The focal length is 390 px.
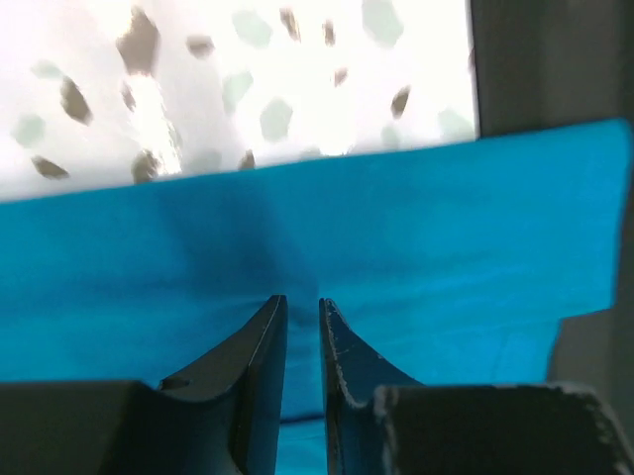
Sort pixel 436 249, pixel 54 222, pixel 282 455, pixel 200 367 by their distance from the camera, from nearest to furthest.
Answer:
pixel 200 367
pixel 54 222
pixel 436 249
pixel 282 455

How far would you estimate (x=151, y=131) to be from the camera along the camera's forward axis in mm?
137

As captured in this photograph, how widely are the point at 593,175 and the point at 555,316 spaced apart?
68 millimetres

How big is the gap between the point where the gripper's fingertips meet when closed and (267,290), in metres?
0.019

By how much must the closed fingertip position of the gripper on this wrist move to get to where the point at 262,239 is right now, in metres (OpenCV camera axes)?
(-0.016, -0.025, 0.003)

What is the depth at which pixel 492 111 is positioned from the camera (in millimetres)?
156

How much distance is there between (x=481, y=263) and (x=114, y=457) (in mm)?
164

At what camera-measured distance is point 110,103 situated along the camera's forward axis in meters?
0.132

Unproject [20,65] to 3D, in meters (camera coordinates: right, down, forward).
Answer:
(-0.098, -0.057, 0.124)

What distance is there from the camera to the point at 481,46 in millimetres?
148

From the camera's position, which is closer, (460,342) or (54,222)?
(54,222)

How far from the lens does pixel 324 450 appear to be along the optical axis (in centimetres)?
18.9

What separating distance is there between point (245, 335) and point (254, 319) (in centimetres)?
1.4

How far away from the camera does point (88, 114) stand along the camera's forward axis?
131 mm

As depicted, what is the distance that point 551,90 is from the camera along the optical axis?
15.6 cm

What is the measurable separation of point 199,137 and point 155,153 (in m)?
0.017

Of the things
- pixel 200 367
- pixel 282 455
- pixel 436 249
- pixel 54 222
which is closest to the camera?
pixel 200 367

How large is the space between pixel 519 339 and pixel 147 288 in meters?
0.173

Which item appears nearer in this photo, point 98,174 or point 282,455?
point 98,174

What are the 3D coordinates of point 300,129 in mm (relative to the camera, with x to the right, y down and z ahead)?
(-9, -42, 146)

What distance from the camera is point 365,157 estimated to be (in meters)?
0.149

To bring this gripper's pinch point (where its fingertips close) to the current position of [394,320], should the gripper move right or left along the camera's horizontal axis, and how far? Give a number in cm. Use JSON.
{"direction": "right", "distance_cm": 4.0}

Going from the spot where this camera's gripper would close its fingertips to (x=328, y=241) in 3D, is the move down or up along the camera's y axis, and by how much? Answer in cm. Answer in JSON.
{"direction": "up", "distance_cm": 2.4}

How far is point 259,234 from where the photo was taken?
0.150 metres

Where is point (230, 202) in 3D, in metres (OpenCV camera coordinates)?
(-0.035, -0.014, 0.145)

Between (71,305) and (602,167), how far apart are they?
0.733ft

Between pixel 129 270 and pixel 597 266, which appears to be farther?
pixel 597 266
